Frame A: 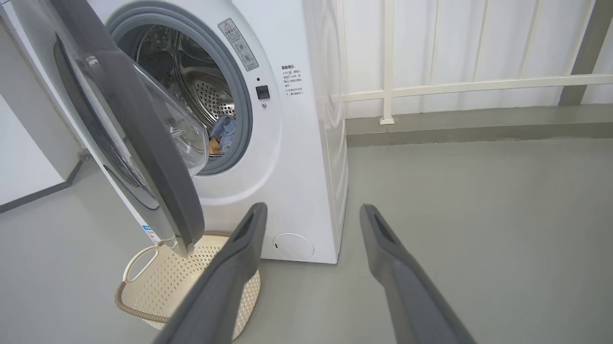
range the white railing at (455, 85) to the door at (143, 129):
114 centimeters
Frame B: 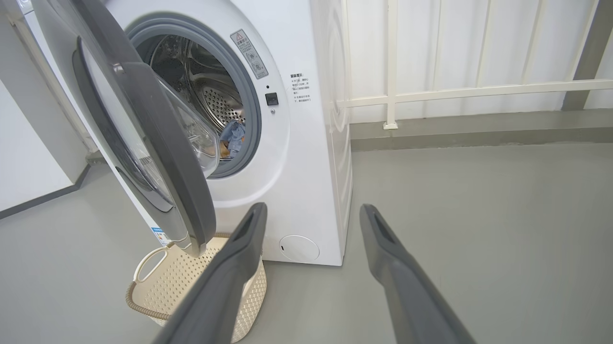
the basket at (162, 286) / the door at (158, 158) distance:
50 centimeters
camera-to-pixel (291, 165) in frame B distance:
46 centimeters
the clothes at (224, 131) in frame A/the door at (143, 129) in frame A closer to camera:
the door
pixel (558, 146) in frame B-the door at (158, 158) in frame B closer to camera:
the door at (158, 158) in frame B
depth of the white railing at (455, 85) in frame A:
98 centimeters
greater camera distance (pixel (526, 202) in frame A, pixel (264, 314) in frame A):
pixel (526, 202) in frame A
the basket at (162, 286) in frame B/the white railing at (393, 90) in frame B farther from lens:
the white railing
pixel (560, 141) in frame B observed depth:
92 centimeters
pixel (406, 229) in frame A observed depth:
65 centimeters
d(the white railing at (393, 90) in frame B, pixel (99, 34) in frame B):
100 centimeters
